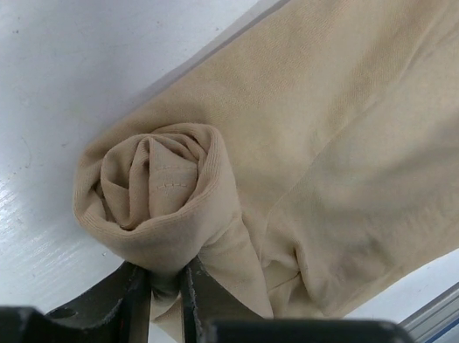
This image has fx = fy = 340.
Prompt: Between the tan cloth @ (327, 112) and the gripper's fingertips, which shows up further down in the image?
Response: The gripper's fingertips

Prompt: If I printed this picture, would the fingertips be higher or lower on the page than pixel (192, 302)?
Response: Higher

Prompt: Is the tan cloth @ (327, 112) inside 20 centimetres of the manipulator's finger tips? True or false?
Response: True

